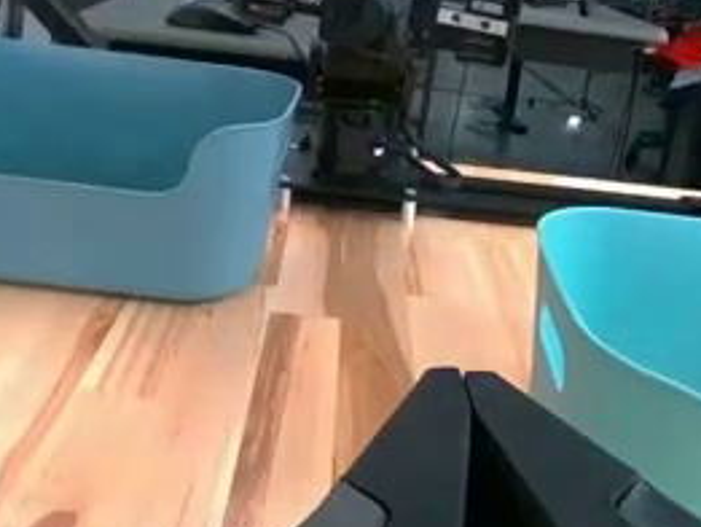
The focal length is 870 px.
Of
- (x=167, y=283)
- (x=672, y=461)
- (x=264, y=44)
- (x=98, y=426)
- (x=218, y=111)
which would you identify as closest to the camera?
(x=672, y=461)

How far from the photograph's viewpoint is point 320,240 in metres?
0.692

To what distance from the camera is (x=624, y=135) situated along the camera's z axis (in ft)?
11.264

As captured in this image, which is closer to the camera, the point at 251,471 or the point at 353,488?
the point at 353,488

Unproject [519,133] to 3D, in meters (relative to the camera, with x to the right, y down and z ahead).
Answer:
(0.717, -0.550, 3.642)

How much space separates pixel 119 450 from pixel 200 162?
17.3 centimetres

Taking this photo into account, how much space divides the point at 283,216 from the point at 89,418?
0.335 meters

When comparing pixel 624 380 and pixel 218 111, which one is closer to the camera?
pixel 624 380

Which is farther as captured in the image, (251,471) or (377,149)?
(377,149)

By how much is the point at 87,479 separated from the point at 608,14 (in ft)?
3.449

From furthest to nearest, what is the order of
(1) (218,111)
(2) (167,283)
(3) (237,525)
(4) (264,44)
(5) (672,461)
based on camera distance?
(4) (264,44) → (1) (218,111) → (2) (167,283) → (3) (237,525) → (5) (672,461)

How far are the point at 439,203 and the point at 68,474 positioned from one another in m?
0.466

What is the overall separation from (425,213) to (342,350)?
11.23 inches

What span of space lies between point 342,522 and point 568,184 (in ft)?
2.739

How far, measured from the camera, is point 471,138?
364.4 cm

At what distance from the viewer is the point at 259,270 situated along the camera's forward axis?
2.032ft

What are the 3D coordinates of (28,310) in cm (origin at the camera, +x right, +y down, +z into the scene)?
(-19.0, 2.8, 52.4)

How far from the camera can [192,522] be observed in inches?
14.40

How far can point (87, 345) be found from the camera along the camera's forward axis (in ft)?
1.624

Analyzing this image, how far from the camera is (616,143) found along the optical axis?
11.529 feet

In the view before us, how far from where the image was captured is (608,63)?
115.7 cm

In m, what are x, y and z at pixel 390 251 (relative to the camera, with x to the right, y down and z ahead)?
(0.033, -0.010, 0.691)

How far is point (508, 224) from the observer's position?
2.564ft
